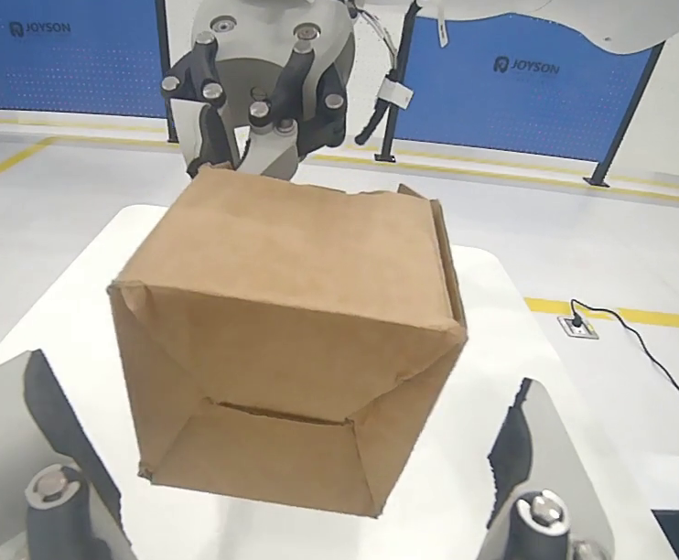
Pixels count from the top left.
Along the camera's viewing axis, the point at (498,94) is 3.05 metres out.
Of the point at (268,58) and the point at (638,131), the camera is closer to the point at (268,58).
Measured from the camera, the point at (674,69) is 2.98 metres away.
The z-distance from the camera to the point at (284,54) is 0.21 metres.
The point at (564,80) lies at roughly 3.01 metres from the camera.
